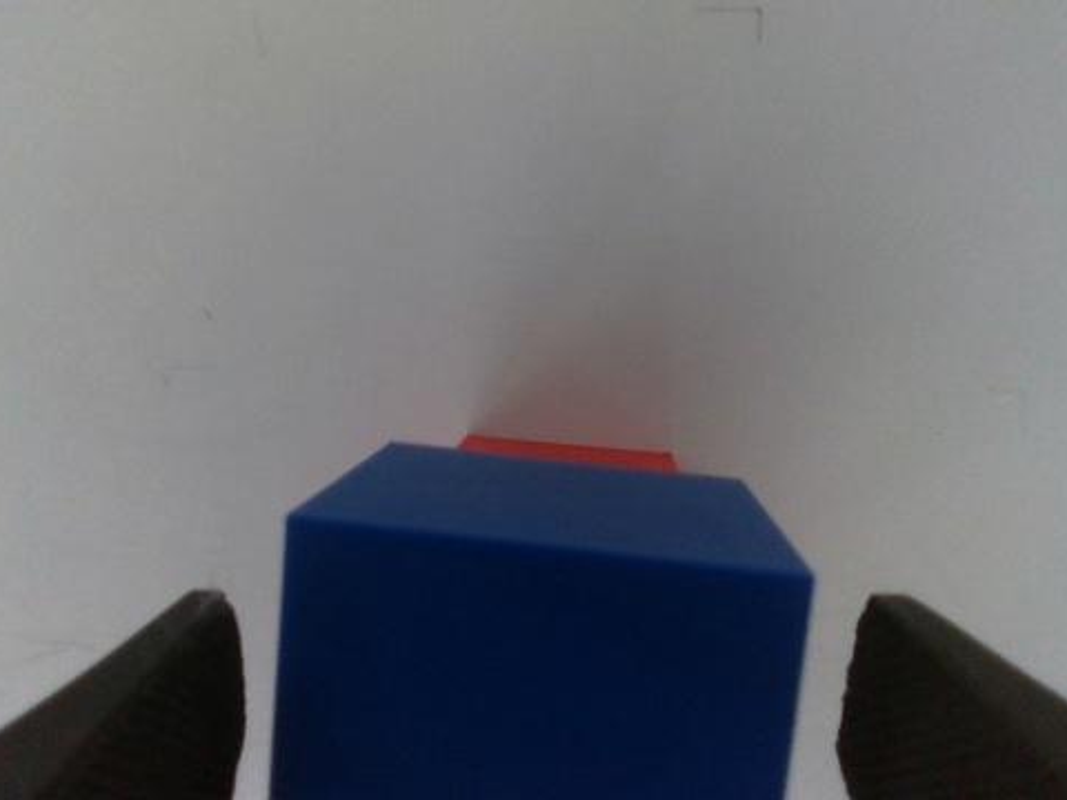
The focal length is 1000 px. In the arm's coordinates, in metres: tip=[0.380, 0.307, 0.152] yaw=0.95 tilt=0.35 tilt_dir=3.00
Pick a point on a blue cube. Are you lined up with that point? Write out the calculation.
Blue cube: pixel (539, 634)
Spot straight below the gripper: (557, 621)
Error right in the picture ≈ -0.003 m
Error up in the picture ≈ -0.002 m
Picture right, in the arm's axes = (cos(yaw), sin(yaw)) = (cos(0.95), sin(0.95)) = (0.582, 0.813)
Picture up, in the arm's axes = (-sin(yaw), cos(yaw)) = (-0.813, 0.582)
Move = error right * picture right + error up * picture up = -0.003 * (0.582, 0.813) + (-0.002) * (-0.813, 0.582) = (0.000, -0.004) m
New position = tip + move = (0.380, 0.307) + (0.000, -0.004) = (0.380, 0.303) m
Distance to move = sqrt(0.000^2 + (-0.004)^2) = 0.004 m
Lined up (within 0.02 m)? 0.004 < 0.02, so yes
